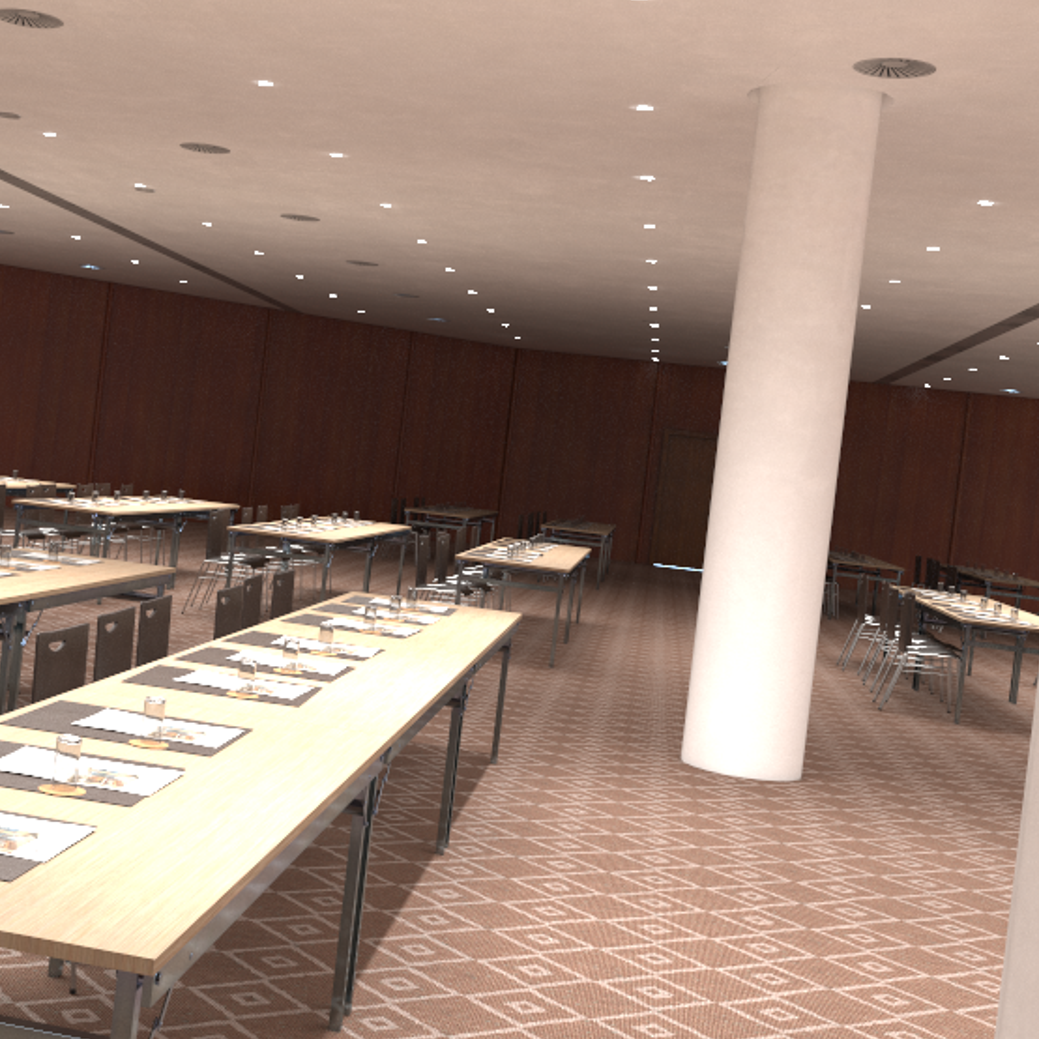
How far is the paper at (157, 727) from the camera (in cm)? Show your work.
Edge pixels: (84, 717), (234, 740)
Physical size: about 40.4 cm
Size in pixels = sqrt((234 - 84)^2 + (740 - 717)^2) = 152 px
Focal length: about 1660 px
Depth = focal length * physical size / size in pixels = 1660 * 40.4 / 152 = 441.2 cm
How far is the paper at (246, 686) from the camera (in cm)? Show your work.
Edge pixels: (179, 676), (307, 696)
Physical size: about 42.0 cm
Size in pixels = sqrt((307 - 179)^2 + (696 - 676)^2) = 130 px
Depth = focal length * physical size / size in pixels = 1660 * 42.0 / 130 = 536.3 cm
